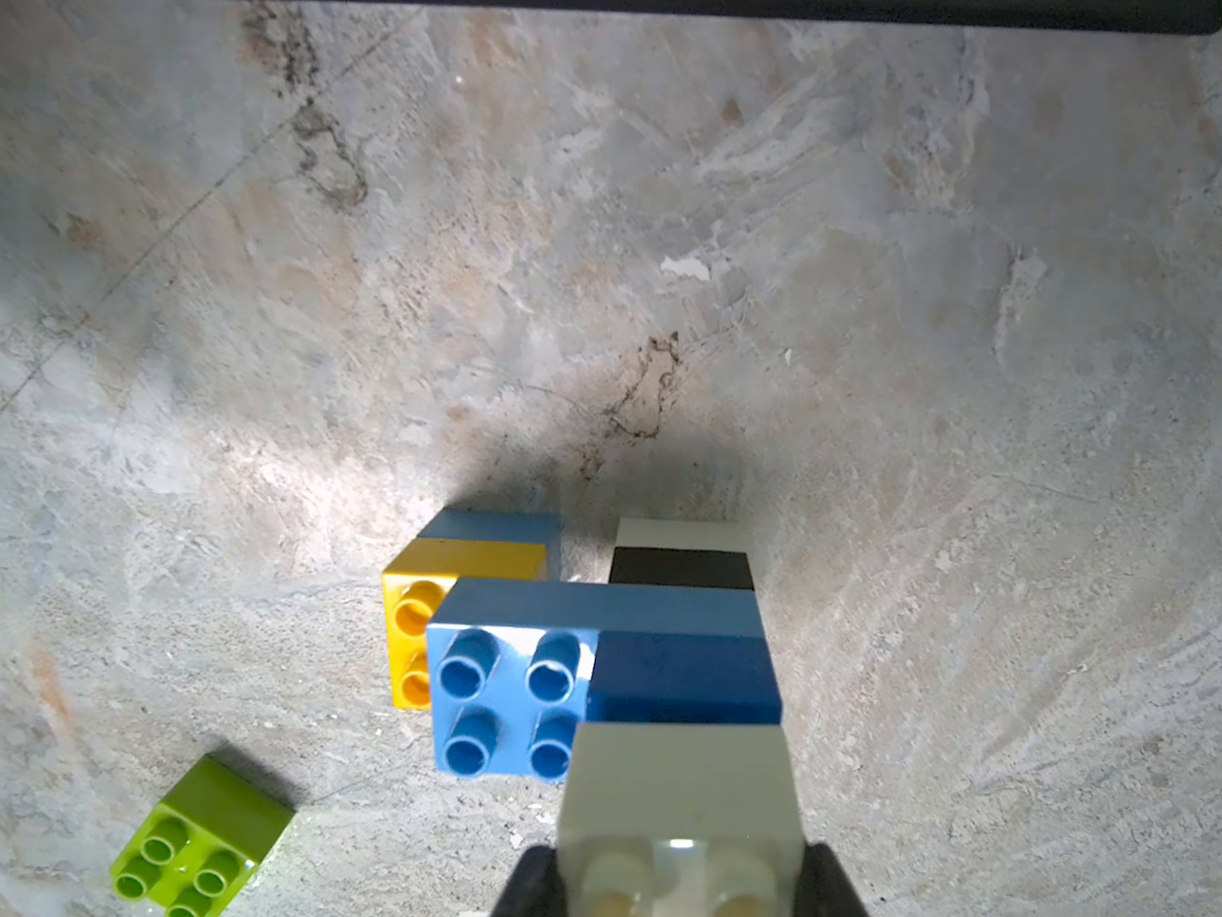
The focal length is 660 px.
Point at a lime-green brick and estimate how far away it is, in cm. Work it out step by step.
Pixel: (199, 846)
Edge pixels: (151, 813), (246, 882)
Size in the image = √((246 − 151)² + (882 − 813)²) = 117 px
Real size ≈ 3.2 cm
Depth = focal length × real size ÷ size in the image = 660 × 3.2 ÷ 117 = 18.1 cm
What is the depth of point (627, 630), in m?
0.118
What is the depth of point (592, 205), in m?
0.155
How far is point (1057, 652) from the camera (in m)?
0.201
